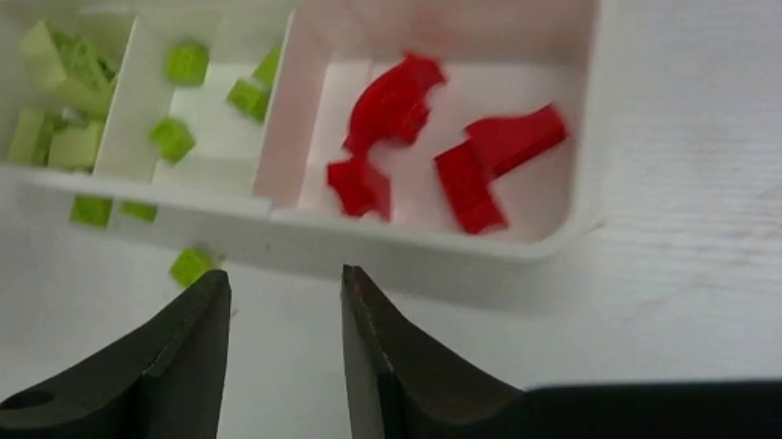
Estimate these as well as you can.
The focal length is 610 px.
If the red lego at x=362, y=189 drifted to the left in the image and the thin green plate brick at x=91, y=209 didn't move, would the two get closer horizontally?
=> yes
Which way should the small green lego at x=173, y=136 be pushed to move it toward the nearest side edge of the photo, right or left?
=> left
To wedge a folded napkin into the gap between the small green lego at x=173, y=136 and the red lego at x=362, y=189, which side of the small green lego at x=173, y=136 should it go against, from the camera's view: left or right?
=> right
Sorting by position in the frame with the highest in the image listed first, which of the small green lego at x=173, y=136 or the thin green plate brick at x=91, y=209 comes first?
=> the small green lego
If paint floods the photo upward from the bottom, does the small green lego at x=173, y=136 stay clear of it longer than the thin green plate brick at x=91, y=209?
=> yes
